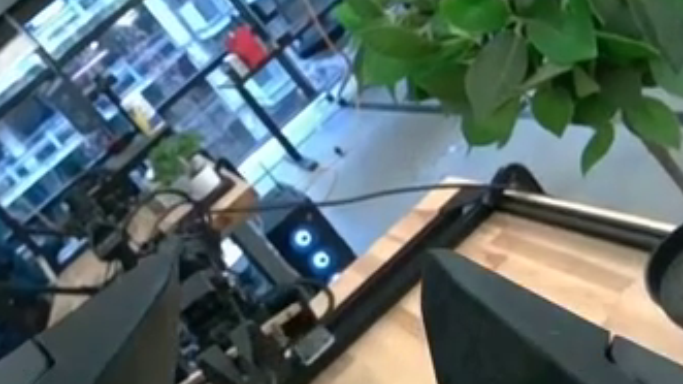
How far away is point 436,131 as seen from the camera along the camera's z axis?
12.616 feet

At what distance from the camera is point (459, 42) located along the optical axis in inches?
14.02

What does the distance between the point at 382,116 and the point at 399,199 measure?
1289 millimetres

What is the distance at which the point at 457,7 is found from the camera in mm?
338

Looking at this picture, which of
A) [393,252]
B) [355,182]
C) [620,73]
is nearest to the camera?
[620,73]

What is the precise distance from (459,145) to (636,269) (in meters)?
2.823

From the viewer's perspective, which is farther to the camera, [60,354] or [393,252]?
[393,252]

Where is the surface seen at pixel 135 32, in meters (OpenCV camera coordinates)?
(-1.513, -1.172, 4.734)

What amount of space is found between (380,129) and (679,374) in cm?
442.3

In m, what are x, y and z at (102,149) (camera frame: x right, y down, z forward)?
(-1.363, -0.241, 3.672)

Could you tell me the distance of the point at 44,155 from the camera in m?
4.684

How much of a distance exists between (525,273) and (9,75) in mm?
4706

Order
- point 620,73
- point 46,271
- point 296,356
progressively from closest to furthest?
point 620,73 → point 296,356 → point 46,271

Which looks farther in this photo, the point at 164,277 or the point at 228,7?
the point at 228,7

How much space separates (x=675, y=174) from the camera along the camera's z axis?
1.540ft

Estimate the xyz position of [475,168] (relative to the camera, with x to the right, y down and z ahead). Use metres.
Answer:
(0.595, -0.111, 3.167)

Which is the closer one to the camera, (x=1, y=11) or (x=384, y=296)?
(x=384, y=296)

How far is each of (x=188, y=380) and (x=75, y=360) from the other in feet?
2.178

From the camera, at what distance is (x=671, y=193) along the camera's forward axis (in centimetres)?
218.7

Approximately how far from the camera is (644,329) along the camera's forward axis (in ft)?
2.088

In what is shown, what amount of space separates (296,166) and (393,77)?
4.314m

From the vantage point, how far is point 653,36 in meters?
0.326

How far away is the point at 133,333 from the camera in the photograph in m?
0.074
